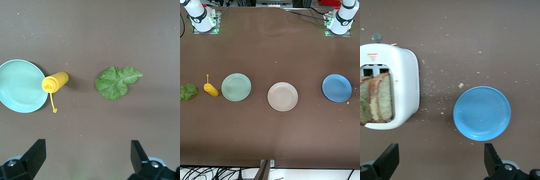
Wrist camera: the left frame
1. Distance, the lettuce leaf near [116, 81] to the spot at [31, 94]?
325 mm
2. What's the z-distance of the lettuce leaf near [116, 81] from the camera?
525 mm
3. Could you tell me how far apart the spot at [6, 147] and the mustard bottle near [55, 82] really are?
446 mm
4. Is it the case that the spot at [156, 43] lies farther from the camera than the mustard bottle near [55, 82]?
yes
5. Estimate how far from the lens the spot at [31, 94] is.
563 mm
